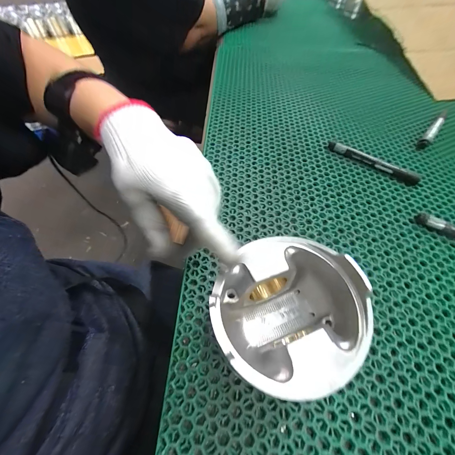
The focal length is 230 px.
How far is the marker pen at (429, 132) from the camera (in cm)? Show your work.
Edge pixels: (447, 111), (417, 148)
Physical span across the view ≈ 8.7 cm
Span in the image = √((447 − 417)² + (148 − 111)²) = 48 px
Depth = focal length × physical span ÷ span in the image = 230 × 8.7 ÷ 48 = 41.7 cm
